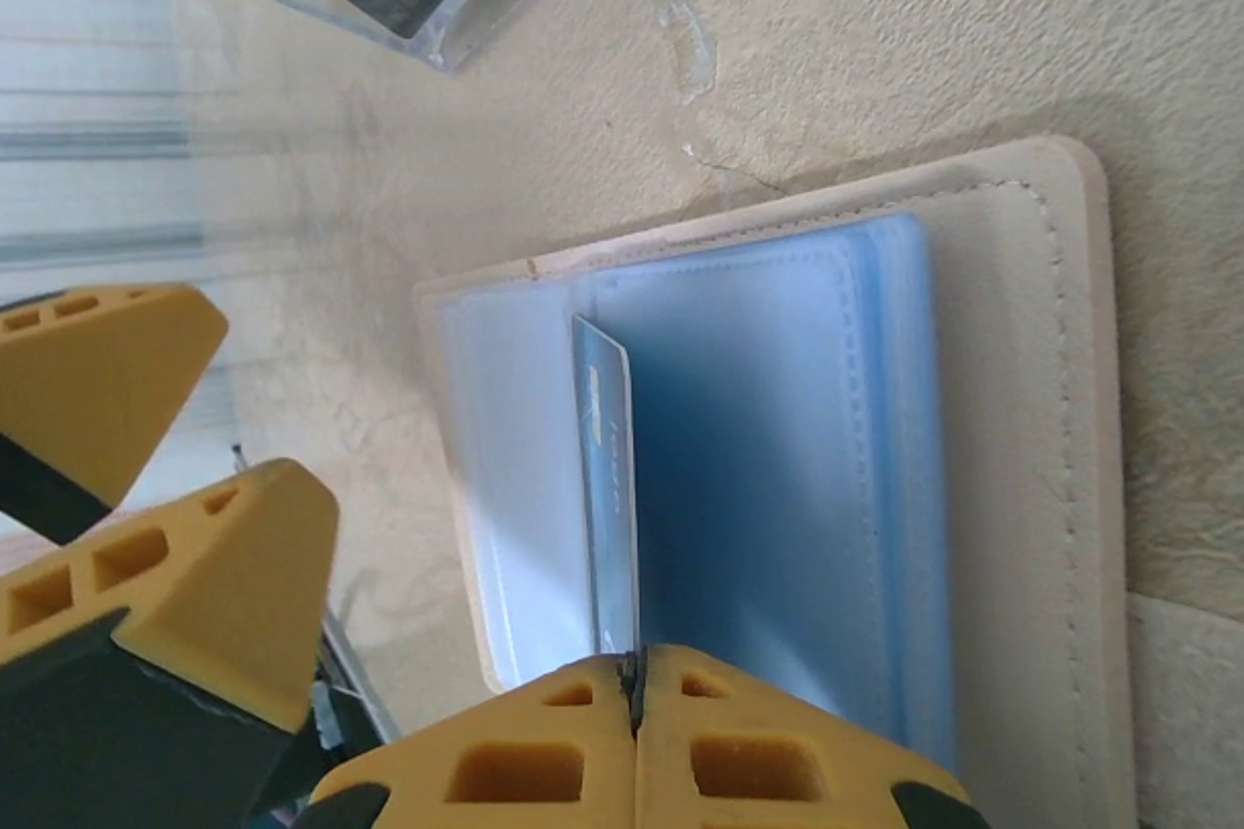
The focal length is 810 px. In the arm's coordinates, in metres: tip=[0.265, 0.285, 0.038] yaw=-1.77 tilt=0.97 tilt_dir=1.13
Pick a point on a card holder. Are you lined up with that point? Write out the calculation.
Card holder: pixel (785, 446)
Spot straight below the gripper: (782, 629)
Offset right in the image ≈ -0.002 m
Offset up in the image ≈ 0.025 m
Image right, in the arm's axes = (cos(yaw), sin(yaw)) = (cos(-1.77), sin(-1.77)) = (-0.198, -0.980)
Image up, in the arm's axes = (-sin(yaw), cos(yaw)) = (0.980, -0.198)
Move = offset right × image right + offset up × image up = -0.002 × (-0.198, -0.980) + 0.025 × (0.980, -0.198) = (0.025, -0.003) m
Goal = tip + move = (0.265, 0.285) + (0.025, -0.003) = (0.290, 0.282) m
Distance to move = √(0.025² + (-0.003)²) = 0.025 m
Lined up (within 0.02 m)? 0.025 ≥ 0.02, so no
